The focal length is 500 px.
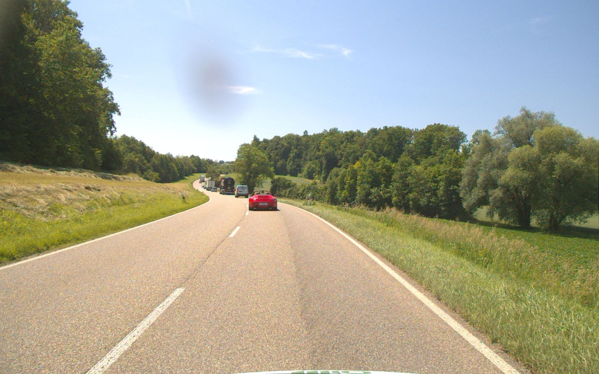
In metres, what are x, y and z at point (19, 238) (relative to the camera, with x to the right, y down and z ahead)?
(-6.99, 1.27, 12.35)

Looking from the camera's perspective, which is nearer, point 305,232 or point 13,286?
point 13,286

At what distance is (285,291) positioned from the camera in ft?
24.2

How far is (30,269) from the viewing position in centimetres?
929

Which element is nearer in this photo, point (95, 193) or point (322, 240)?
point (322, 240)

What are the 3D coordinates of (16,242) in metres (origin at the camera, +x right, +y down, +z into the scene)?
(-6.77, 1.31, 11.84)

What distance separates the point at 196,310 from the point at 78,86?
45856mm

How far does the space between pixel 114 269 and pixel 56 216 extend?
1109 centimetres

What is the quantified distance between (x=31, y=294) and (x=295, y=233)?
33.2 ft

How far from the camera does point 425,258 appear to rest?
1011 centimetres

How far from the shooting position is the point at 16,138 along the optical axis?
41.6 m

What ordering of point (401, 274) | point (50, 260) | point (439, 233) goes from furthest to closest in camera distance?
1. point (439, 233)
2. point (50, 260)
3. point (401, 274)

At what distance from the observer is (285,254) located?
1148 centimetres

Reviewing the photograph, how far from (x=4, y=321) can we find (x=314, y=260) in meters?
6.02

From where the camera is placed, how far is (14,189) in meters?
18.9

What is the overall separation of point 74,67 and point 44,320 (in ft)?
157

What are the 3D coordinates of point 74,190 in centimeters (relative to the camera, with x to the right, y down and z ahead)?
(-1110, 32, 2436)

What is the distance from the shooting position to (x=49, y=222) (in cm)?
1733

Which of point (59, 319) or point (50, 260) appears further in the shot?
point (50, 260)

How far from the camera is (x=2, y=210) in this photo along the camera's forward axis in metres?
15.6

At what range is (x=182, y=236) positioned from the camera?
15.6m

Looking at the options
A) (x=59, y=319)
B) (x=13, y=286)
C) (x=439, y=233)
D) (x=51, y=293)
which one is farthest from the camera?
(x=439, y=233)

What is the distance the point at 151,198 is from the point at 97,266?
95.0 feet
